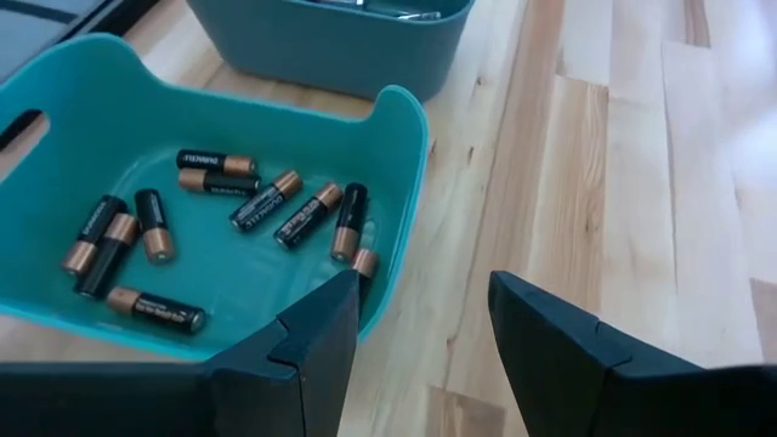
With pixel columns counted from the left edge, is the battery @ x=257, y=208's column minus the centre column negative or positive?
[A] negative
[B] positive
A
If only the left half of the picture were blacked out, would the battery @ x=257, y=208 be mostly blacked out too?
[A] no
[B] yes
B
